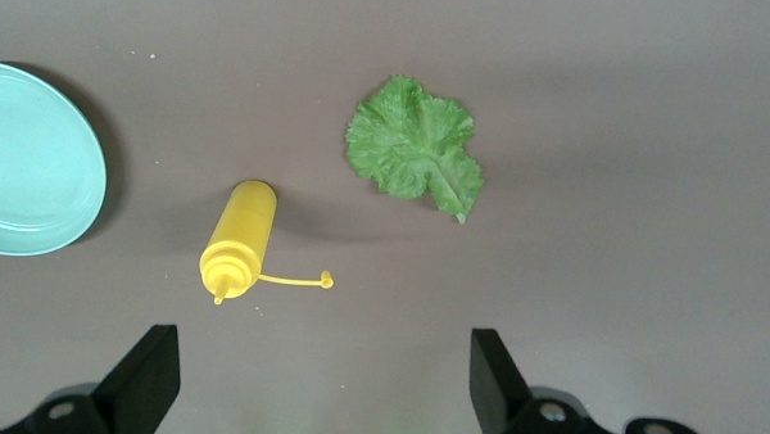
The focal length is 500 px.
I need to know whether the leaf is less than 0.75 metres from the hand's fingertips.

Yep.

How far should the end effector advance along its axis to be level with the yellow bottle (meters)?

~0.208 metres.

what's the side-to-side gap from the fingers to the yellow bottle
Report lengths in meters.

Left 0.085 metres.

